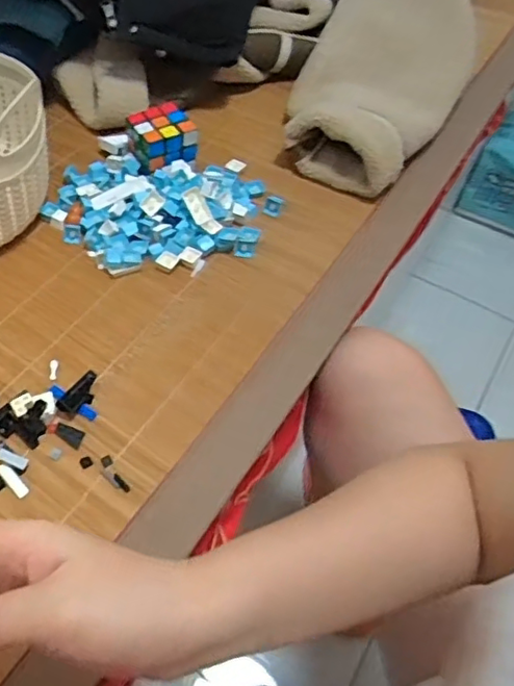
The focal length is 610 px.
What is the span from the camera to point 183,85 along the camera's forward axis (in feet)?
2.44

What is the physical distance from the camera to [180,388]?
1.693 ft

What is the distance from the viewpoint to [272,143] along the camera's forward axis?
0.75m

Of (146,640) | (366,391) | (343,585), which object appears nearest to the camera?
(146,640)

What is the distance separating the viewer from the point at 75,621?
0.823 feet

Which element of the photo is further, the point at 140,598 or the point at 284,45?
the point at 284,45

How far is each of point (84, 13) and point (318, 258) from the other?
0.41 metres

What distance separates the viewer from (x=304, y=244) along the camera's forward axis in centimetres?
63.5

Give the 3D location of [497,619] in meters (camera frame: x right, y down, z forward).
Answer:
(0.110, 0.128, 0.324)

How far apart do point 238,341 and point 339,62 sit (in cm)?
41.8

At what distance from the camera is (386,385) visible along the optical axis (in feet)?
1.81

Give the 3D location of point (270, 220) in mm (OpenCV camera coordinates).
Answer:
(12, -131, 647)

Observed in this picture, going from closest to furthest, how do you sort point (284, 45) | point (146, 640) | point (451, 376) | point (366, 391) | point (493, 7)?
point (146, 640) → point (366, 391) → point (284, 45) → point (493, 7) → point (451, 376)

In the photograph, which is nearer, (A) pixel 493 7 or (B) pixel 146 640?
(B) pixel 146 640

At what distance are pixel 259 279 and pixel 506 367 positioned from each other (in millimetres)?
834

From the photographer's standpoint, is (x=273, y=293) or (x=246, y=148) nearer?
(x=273, y=293)

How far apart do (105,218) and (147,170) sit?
0.261ft

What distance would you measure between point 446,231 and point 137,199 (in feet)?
3.00

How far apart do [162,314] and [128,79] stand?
329mm

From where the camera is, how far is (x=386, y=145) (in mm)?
670

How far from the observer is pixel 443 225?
1371 millimetres

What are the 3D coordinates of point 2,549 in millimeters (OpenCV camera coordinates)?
(-114, 92, 269)

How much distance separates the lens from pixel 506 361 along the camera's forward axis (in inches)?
50.48
